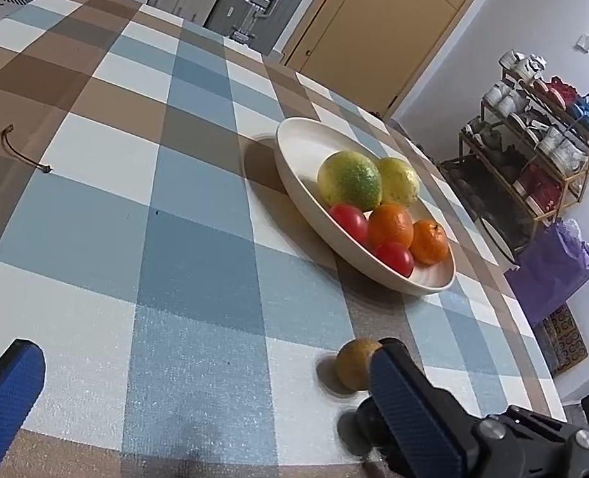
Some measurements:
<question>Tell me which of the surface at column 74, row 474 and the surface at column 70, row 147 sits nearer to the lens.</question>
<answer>the surface at column 74, row 474</answer>
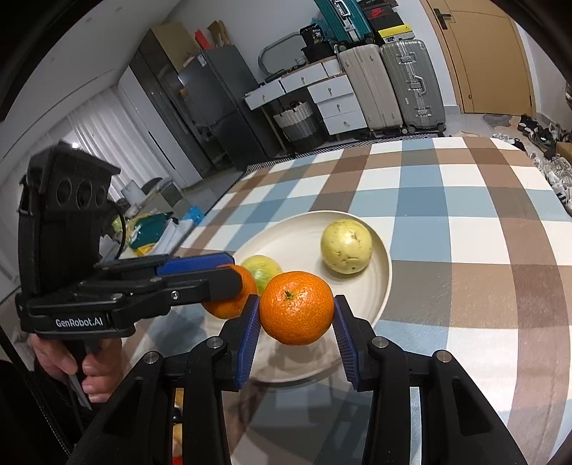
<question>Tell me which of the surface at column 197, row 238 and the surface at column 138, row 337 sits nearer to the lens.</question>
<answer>the surface at column 138, row 337</answer>
